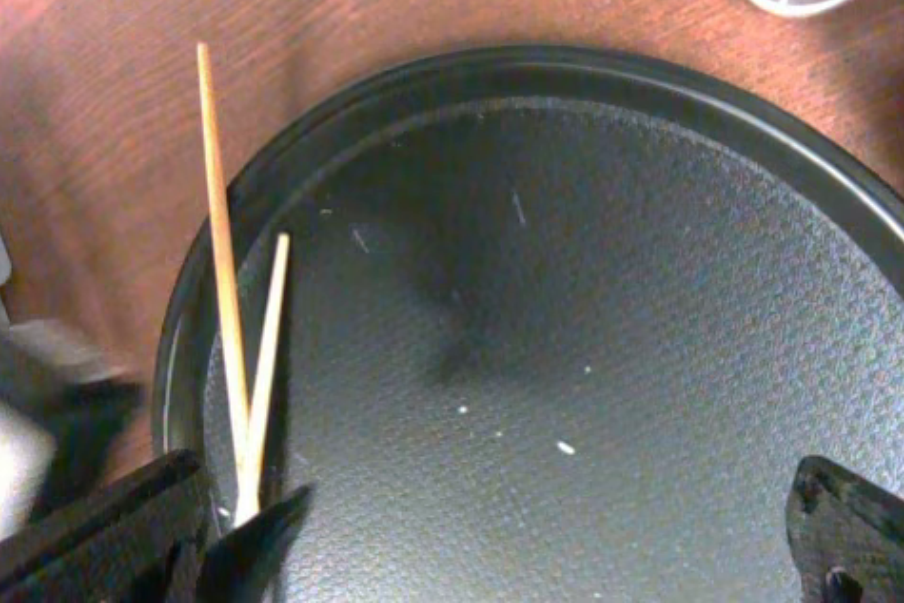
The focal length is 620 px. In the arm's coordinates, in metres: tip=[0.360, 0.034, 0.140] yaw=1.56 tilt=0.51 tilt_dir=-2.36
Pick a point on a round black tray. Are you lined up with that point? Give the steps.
Round black tray: at (628, 305)
Going straight down, the gripper lands at: (640, 326)
Error right in the image ≈ -0.004 m
Error up in the image ≈ 0.008 m
Image right, in the arm's axes = (cos(yaw), sin(yaw)) = (cos(1.56), sin(1.56)) = (0.011, 1.000)
Image up, in the arm's axes = (-sin(yaw), cos(yaw)) = (-1.000, 0.011)
Move = error right · image right + error up · image up = -0.004 · (0.011, 1.000) + 0.008 · (-1.000, 0.011) = (-0.008, -0.004) m
Target = tip + move = (0.360, 0.034) + (-0.008, -0.004) = (0.352, 0.030) m
Distance to move = √((-0.008)² + (-0.004)²) = 0.009 m
Lined up (within 0.02 m)? 0.009 < 0.02, so yes
